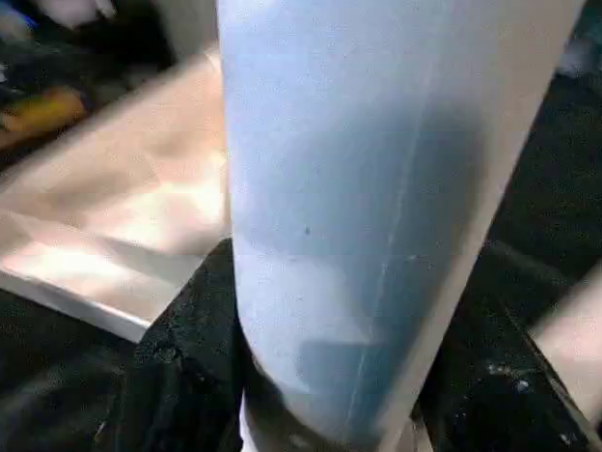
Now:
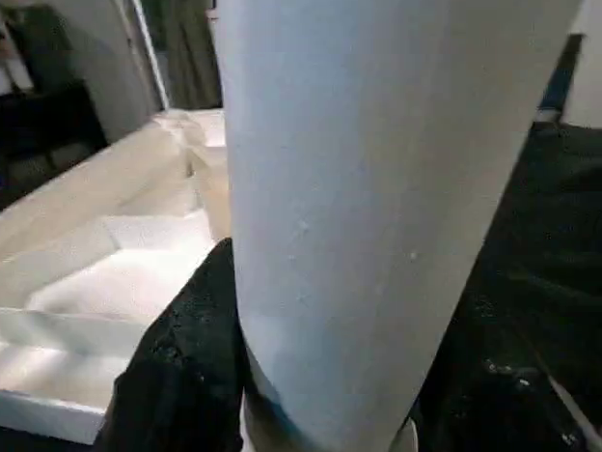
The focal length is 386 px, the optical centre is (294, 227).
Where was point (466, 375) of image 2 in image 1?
on the gripper
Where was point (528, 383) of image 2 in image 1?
on the gripper
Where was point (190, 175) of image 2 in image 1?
hidden
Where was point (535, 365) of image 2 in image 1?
on the gripper
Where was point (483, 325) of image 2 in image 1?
on the gripper
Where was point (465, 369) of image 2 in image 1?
on the gripper
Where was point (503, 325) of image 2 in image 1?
on the gripper
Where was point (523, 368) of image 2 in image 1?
on the gripper
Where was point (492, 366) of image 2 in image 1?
on the gripper
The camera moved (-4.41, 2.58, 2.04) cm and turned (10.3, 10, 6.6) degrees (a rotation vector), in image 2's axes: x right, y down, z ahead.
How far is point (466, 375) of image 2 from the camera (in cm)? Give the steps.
Match in image 1: it moves with the camera, so can't triangulate
Depth ~ 6.6 cm
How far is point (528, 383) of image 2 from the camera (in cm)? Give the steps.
Match in image 1: it moves with the camera, so can't triangulate
Depth ~ 5.8 cm
